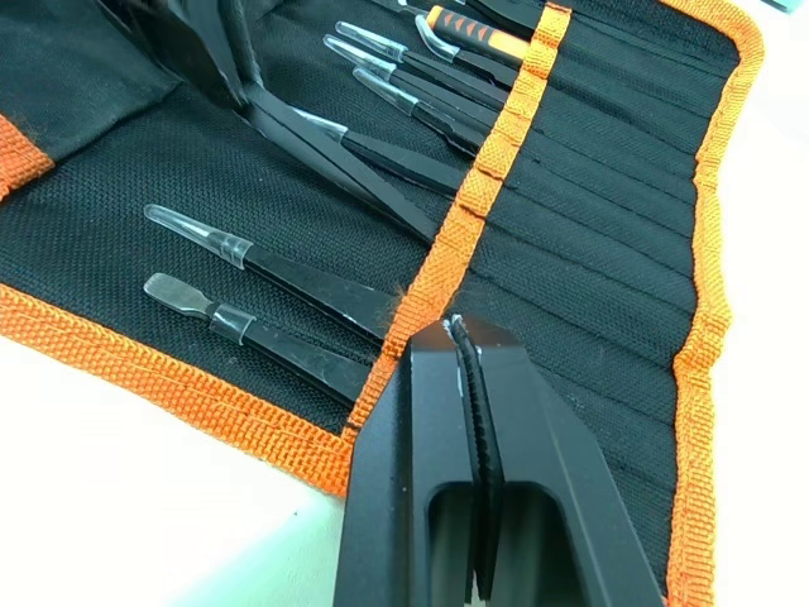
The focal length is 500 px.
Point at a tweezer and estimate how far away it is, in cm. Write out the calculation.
Pixel: (333, 373)
Edge pixels: (156, 274), (361, 389)
Size in the image = √((361 − 156)² + (389 − 274)²) = 235 px
Actual size ≈ 5.0 cm
Distance = focal length × actual size ÷ size in the image = 500 × 5.0 ÷ 235 = 10.6 cm
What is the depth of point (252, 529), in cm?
8.8
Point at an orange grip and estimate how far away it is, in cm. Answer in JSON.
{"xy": [464, 32], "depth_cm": 17.5}
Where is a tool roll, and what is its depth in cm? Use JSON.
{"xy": [577, 240], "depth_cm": 13.3}
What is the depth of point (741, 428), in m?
0.115
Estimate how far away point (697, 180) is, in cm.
16.3
